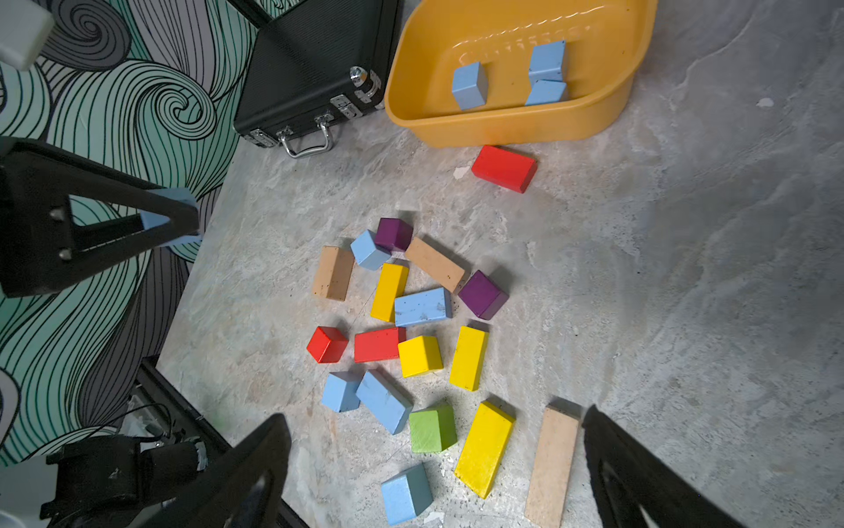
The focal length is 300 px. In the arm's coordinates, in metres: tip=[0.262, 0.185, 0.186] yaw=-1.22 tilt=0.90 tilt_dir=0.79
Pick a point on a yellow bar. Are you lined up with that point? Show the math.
Yellow bar: at (484, 448)
Going straight down, the gripper lands at: (532, 393)
Error right in the image: about -0.039 m
Error up in the image: about -0.040 m
Image right, in the arm's axes = (cos(yaw), sin(yaw)) = (cos(-1.22), sin(-1.22)) = (0.344, -0.939)
Image up, in the arm's axes = (-sin(yaw), cos(yaw)) = (0.939, 0.344)
Move = error right * image right + error up * image up = -0.039 * (0.344, -0.939) + (-0.040) * (0.939, 0.344) = (-0.051, 0.023) m
Target = tip + move = (0.262, 0.185) + (-0.051, 0.023) = (0.211, 0.208) m
Length of the move = sqrt((-0.051)^2 + 0.023^2) = 0.056 m
Lined up (within 0.02 m)? 0.056 >= 0.02, so no
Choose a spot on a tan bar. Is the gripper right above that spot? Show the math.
Tan bar: at (550, 467)
Going straight down, the gripper lands at: (532, 393)
Error right in the image: about 0.011 m
Error up in the image: about -0.046 m
Image right, in the arm's axes = (cos(yaw), sin(yaw)) = (cos(-1.22), sin(-1.22)) = (0.344, -0.939)
Image up, in the arm's axes = (-sin(yaw), cos(yaw)) = (0.939, 0.344)
Move = error right * image right + error up * image up = 0.011 * (0.344, -0.939) + (-0.046) * (0.939, 0.344) = (-0.039, -0.026) m
Target = tip + move = (0.262, 0.185) + (-0.039, -0.026) = (0.223, 0.159) m
Length of the move = sqrt((-0.039)^2 + (-0.026)^2) = 0.047 m
Lined up (within 0.02 m)? 0.047 >= 0.02, so no
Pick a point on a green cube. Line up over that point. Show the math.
Green cube: at (431, 429)
Going straight down, the gripper lands at: (532, 393)
Error right in the image: about -0.081 m
Error up in the image: about -0.029 m
Image right, in the arm's axes = (cos(yaw), sin(yaw)) = (cos(-1.22), sin(-1.22)) = (0.344, -0.939)
Image up, in the arm's axes = (-sin(yaw), cos(yaw)) = (0.939, 0.344)
Move = error right * image right + error up * image up = -0.081 * (0.344, -0.939) + (-0.029) * (0.939, 0.344) = (-0.055, 0.066) m
Target = tip + move = (0.262, 0.185) + (-0.055, 0.066) = (0.207, 0.251) m
Length of the move = sqrt((-0.055)^2 + 0.066^2) = 0.086 m
Lined up already (within 0.02 m)? 0.086 >= 0.02, so no
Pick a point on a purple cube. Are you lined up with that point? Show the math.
Purple cube: at (392, 233)
Going straight down, the gripper lands at: (532, 393)
Error right in the image: about -0.129 m
Error up in the image: about 0.148 m
Image right, in the arm's axes = (cos(yaw), sin(yaw)) = (cos(-1.22), sin(-1.22)) = (0.344, -0.939)
Image up, in the arm's axes = (-sin(yaw), cos(yaw)) = (0.939, 0.344)
Move = error right * image right + error up * image up = -0.129 * (0.344, -0.939) + 0.148 * (0.939, 0.344) = (0.095, 0.172) m
Target = tip + move = (0.262, 0.185) + (0.095, 0.172) = (0.357, 0.357) m
Length of the move = sqrt(0.095^2 + 0.172^2) = 0.196 m
Lined up (within 0.02 m)? 0.196 >= 0.02, so no
